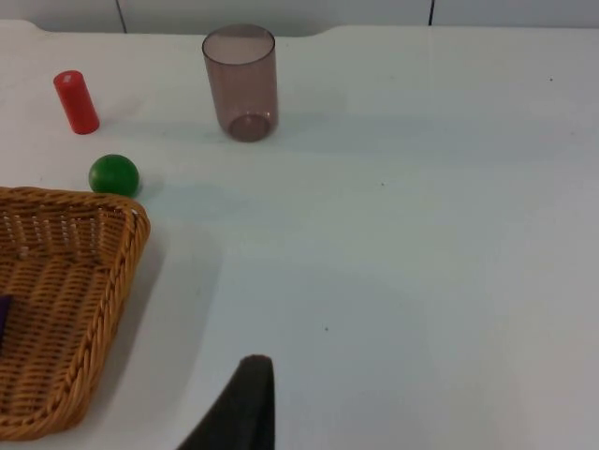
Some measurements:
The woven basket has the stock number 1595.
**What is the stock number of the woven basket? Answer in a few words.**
Stock number 1595

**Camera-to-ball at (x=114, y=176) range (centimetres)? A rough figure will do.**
53 cm

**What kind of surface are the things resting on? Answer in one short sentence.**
They are resting on a smooth, plain white tabletop.

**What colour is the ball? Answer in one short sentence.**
The ball is green.

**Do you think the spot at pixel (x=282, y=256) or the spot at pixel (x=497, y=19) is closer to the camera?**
the spot at pixel (x=282, y=256)

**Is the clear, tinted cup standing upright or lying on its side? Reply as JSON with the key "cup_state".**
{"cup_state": "upright"}

